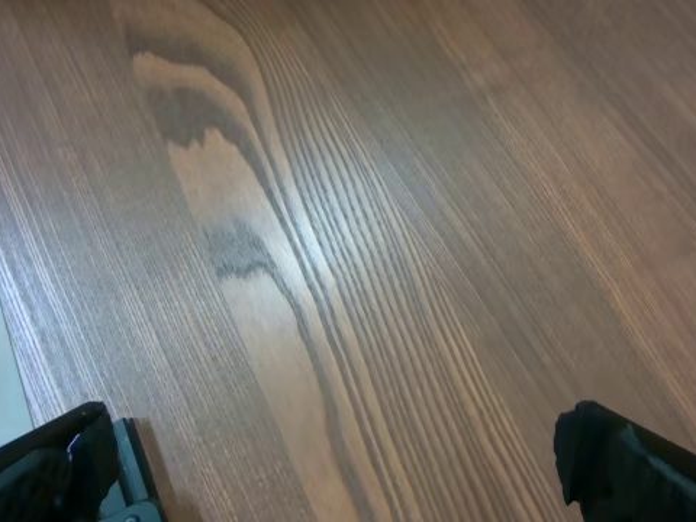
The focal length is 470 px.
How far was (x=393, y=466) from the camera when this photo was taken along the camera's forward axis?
1.043ft

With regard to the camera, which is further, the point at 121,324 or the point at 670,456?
the point at 121,324

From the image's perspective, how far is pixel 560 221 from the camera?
1.298 ft

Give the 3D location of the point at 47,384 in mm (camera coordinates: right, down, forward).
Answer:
(-205, 84, 315)

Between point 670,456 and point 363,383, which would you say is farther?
point 363,383

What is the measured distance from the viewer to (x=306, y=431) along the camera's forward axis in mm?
320

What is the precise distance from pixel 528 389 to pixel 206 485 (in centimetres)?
23.4

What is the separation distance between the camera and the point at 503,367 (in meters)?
0.348

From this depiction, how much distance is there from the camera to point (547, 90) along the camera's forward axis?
444 millimetres

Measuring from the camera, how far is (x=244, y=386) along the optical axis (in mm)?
327

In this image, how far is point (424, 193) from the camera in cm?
39.3

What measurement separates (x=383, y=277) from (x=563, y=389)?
15.6 centimetres

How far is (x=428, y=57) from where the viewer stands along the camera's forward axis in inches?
17.47

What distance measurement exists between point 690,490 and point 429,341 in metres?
0.288

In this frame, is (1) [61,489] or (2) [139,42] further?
(2) [139,42]

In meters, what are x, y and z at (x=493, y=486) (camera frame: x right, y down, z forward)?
(0.099, 0.154, 0.320)

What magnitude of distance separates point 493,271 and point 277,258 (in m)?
0.170

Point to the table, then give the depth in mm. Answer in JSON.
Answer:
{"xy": [384, 216], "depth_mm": 382}
